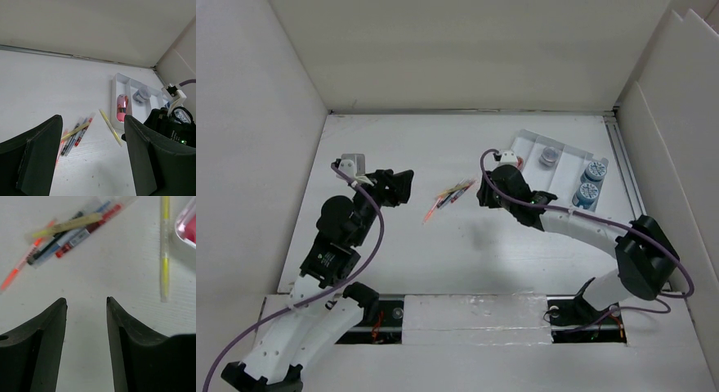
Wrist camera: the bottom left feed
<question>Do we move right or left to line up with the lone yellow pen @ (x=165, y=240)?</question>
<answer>Right</answer>
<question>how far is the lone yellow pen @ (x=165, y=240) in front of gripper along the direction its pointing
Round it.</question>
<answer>10 centimetres</answer>
